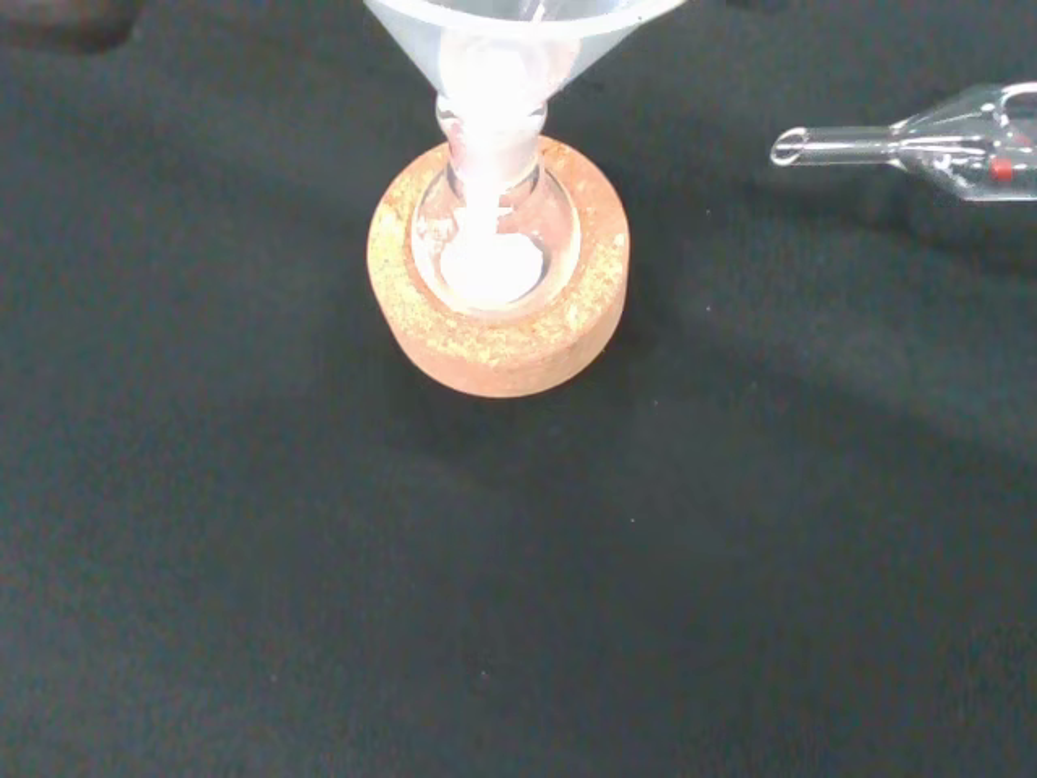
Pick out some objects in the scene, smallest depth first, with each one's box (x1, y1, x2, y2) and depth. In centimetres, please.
clear plastic funnel: [365, 0, 684, 318]; 27.9 cm
white powder: [441, 232, 544, 310]; 28.6 cm
clear plastic funnel: [771, 83, 1037, 201]; 31.4 cm

